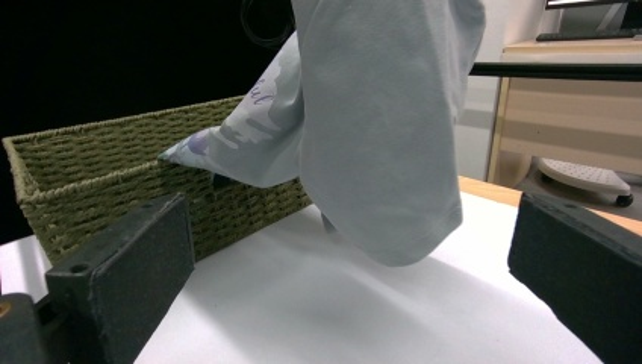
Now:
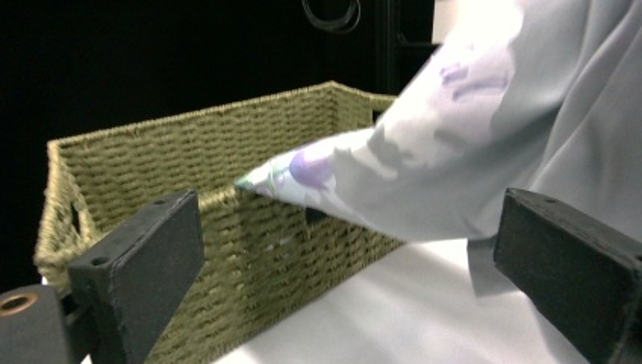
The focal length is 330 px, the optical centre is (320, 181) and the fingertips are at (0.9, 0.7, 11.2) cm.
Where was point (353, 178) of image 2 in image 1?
[216, 147]
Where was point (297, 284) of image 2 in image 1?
[209, 234]
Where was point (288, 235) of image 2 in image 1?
[199, 196]
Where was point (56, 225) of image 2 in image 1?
[25, 186]
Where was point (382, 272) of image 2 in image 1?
[277, 229]
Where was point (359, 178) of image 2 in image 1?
[218, 147]
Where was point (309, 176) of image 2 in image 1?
[197, 147]
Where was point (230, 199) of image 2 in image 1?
[154, 167]
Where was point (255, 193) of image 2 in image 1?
[171, 162]
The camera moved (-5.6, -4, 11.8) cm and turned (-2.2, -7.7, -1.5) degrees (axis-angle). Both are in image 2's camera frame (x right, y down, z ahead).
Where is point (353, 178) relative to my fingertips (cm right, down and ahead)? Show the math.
Match in image 1: (216, 147)
Lens distortion: small
With the camera's turn undone = (216, 147) rotated by (2.2, 7.7, 1.5) degrees = (264, 133)
Disparity in x = 264 - 353 = -89 px
Pixels from centre = 264 - 320 = -56 px
Depth = (focal length × move right - pixels from centre × move ahead) / disparity = (330 × (-5.6) - (-56) × 11.8) / (-89) = (-1848 - (-660.8)) / (-89) = -1187.2 / (-89) = 13.3 cm
Right of the camera = (x - centre x) × depth / focal length = (353 - 320) × 13.3 / 330 = 1.3 cm
Down from the camera = (y - centre y) × depth / focal length = (178 - 181) × 13.3 / 330 = -0.1 cm
Offset = (right, down, depth) - fingertips = (1.3, -0.1, 13.3) - (0.9, 0.7, 11.2) = (0.4, -0.8, 2.1) cm
Between the fingers? no
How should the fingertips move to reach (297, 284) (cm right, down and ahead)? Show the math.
Match in image 1: (209, 234)
Lens distortion: small
With the camera's turn undone = (209, 234) rotated by (2.2, 7.7, 1.5) degrees = (256, 217)
Disparity in y = 217 - 284 = -67 px
Pixels from centre = 217 - 181 = 36 px
Depth = (focal length × move down - pixels from centre × move ahead) / disparity = (330 × (-4) - 36 × 11.8) / (-67) = (-1320 - 424.8) / (-67) = -1744.8 / (-67) = 26.0 cm
Right of the camera = (x - centre x) × depth / focal length = (297 - 320) × 26.0 / 330 = -1.8 cm
Down from the camera = (y - centre y) × depth / focal length = (284 - 181) × 26.0 / 330 = 8.1 cm
Offset = (right, down, depth) - fingertips = (-1.8, 8.1, 26.0) - (0.9, 0.7, 11.2) = (-2.7, 7.4, 14.8) cm
Between the fingers? no
